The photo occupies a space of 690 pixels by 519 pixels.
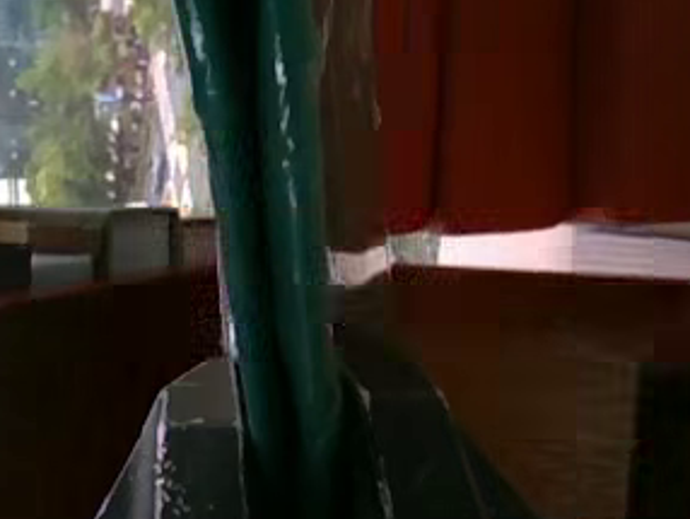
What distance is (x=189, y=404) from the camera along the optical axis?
0.243ft

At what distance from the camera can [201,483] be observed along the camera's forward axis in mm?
66

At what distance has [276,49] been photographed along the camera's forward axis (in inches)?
2.71

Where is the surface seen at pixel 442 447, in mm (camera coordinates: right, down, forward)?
(7, 14, 71)

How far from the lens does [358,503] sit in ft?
0.23

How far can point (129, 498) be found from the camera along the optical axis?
0.07 m

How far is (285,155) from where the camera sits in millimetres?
69

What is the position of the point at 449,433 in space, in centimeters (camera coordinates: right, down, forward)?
(0.8, 1.3, 7.3)

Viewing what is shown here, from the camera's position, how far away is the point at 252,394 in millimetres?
72

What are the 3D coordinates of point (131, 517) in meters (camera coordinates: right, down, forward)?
(-0.015, 0.018, 0.065)

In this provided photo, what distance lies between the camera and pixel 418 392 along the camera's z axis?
77 mm

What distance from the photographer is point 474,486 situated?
2.72 inches
